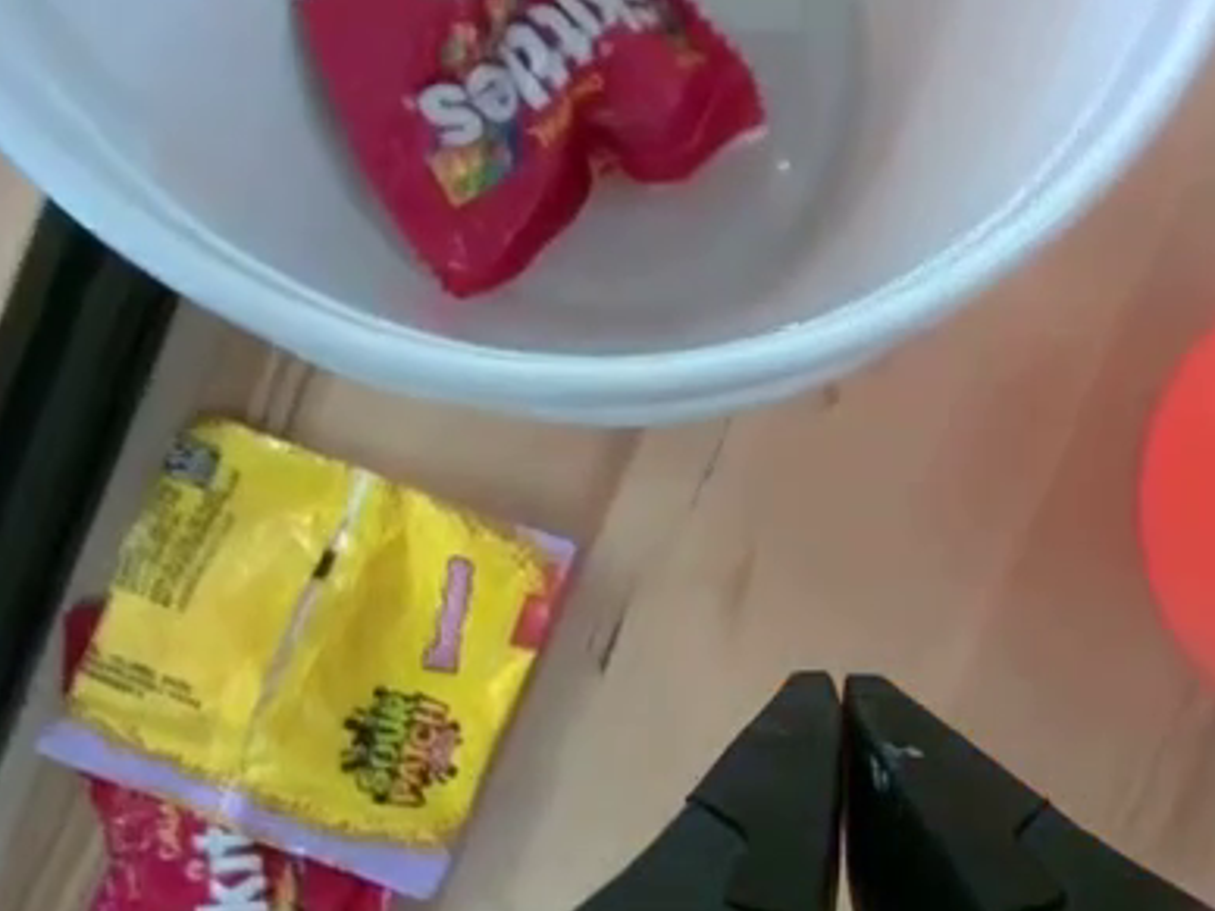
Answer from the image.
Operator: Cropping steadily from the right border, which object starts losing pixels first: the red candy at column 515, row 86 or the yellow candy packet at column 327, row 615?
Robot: the red candy
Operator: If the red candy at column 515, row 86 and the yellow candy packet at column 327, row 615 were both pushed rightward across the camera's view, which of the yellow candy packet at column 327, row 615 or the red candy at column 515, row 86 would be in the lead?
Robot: the red candy
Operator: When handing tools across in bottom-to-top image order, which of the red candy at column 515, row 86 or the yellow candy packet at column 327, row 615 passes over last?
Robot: the red candy
